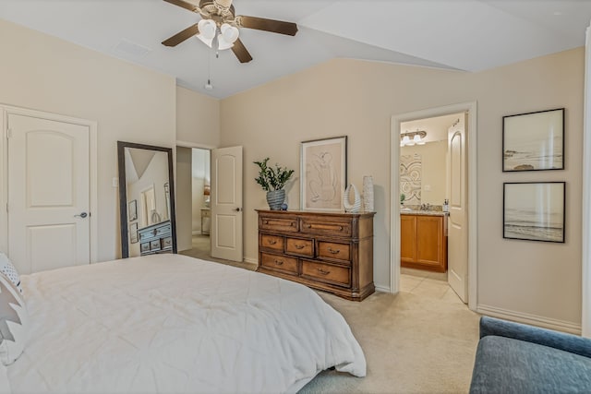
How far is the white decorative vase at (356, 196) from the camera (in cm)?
350.6
